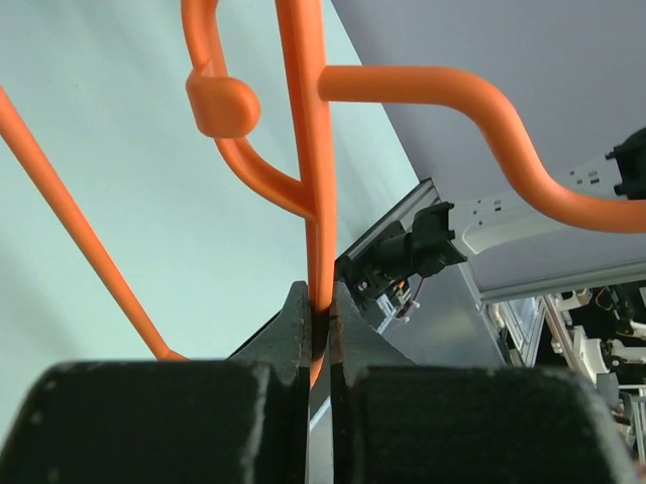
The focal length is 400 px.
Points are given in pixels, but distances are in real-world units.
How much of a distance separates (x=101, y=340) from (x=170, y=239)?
0.373ft

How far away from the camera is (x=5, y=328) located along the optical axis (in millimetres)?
285

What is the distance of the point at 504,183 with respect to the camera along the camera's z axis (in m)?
0.80

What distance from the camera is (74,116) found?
0.36m

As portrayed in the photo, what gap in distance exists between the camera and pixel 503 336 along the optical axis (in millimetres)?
944

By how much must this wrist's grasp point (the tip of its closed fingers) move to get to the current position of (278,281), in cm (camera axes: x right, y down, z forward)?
(-5.8, 2.7, 33.5)

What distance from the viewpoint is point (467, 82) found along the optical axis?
0.254ft

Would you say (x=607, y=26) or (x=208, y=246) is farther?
(x=607, y=26)

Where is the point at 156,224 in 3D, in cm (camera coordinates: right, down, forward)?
(-16.8, -2.1, 39.0)

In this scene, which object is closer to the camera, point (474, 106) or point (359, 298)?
point (474, 106)

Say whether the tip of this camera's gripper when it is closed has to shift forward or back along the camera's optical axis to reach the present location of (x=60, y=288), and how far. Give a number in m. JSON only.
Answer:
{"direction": "forward", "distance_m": 0.167}

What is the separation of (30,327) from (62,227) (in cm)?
8.5

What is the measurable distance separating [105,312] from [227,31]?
1.322 feet

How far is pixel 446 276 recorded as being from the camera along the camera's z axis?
0.82 meters

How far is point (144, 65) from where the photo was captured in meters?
0.43

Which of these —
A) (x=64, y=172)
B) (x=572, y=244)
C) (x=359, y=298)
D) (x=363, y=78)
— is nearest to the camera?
(x=363, y=78)

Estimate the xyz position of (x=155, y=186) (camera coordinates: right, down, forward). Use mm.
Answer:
(-174, -60, 400)

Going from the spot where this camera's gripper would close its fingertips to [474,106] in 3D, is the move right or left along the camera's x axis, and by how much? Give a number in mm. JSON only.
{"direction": "right", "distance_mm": 32}

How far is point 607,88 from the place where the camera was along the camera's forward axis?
0.64m

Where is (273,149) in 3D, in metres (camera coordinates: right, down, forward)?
(-0.073, -0.130, 0.538)

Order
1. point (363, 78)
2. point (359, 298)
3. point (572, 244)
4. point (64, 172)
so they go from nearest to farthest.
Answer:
point (363, 78) → point (64, 172) → point (359, 298) → point (572, 244)

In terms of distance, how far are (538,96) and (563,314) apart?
0.91 meters

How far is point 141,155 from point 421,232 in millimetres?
364

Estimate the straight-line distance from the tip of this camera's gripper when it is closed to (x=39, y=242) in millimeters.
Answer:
283

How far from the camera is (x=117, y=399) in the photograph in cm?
3.3

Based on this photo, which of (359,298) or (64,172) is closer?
(64,172)

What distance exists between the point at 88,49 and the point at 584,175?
21.24 inches
